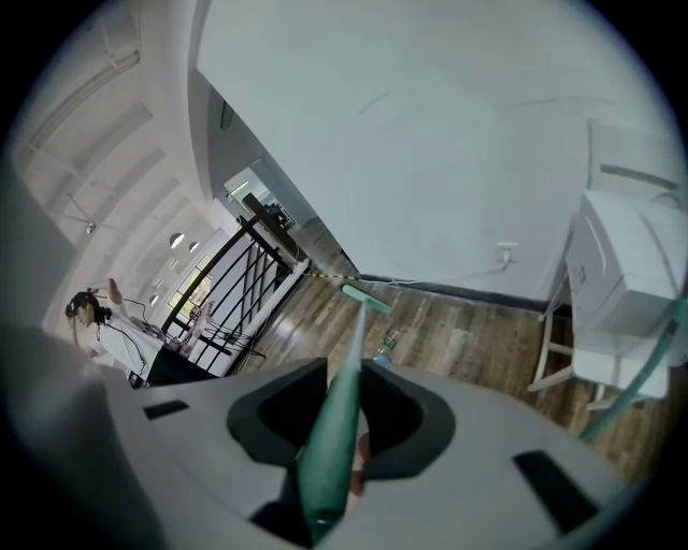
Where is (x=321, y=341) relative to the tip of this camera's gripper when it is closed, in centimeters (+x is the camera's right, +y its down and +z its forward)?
(-18.8, 46.6, 117.3)

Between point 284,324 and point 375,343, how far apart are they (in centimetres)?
115.8

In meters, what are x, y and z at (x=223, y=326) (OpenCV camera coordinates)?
(-1.536, 0.601, 1.708)

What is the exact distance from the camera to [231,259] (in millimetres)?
1934

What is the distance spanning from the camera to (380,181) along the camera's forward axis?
2.046ft

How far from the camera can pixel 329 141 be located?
57.8 centimetres

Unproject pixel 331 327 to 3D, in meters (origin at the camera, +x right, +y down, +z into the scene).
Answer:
(-0.118, 0.413, 1.331)

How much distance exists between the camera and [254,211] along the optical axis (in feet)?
5.884

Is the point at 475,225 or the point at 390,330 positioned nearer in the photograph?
the point at 475,225

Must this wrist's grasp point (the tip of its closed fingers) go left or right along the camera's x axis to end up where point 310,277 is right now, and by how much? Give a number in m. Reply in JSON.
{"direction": "left", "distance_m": 0.471}

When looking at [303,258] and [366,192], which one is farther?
[303,258]

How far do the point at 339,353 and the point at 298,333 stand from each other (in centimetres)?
57.7

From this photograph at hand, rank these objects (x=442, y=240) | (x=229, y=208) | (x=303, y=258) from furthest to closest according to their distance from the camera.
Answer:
(x=229, y=208) → (x=303, y=258) → (x=442, y=240)

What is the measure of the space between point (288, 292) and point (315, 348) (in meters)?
1.096

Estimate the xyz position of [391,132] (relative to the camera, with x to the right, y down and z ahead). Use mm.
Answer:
(157, -497, 432)

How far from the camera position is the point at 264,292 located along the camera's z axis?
2.130 meters

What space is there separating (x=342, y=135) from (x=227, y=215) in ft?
14.259

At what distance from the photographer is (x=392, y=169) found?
21.60 inches

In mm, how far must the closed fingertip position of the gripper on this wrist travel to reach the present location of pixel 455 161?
626

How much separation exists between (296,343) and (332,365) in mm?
519

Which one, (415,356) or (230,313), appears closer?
(415,356)

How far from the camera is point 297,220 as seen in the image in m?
4.601

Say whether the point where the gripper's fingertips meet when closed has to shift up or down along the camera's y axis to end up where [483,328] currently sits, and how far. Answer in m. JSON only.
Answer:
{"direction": "down", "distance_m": 0.213}

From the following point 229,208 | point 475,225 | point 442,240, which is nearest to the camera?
point 475,225

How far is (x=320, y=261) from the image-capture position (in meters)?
2.309

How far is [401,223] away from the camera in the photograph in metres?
0.750

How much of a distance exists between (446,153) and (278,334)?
194.4cm
